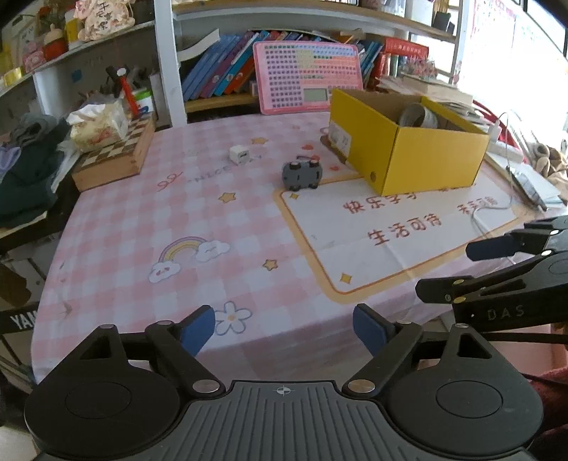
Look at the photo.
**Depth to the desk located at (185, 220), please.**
35.3cm

